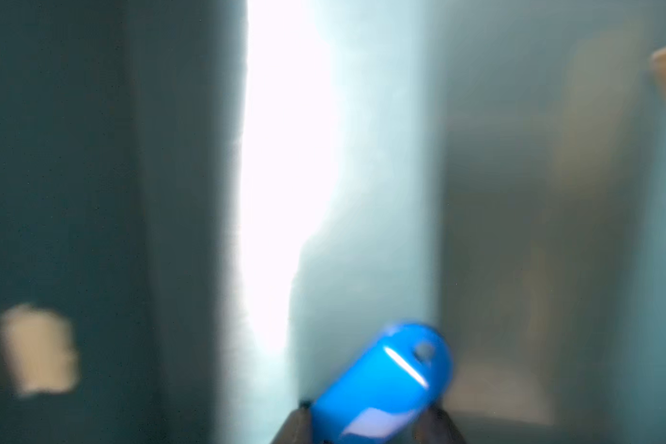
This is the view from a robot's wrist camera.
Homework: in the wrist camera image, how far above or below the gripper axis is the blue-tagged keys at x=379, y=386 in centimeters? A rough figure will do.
up: 2
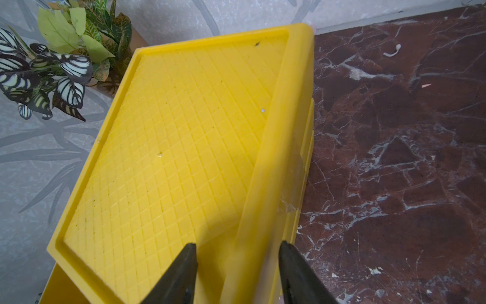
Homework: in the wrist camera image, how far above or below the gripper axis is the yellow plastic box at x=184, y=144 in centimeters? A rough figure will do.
up: 4
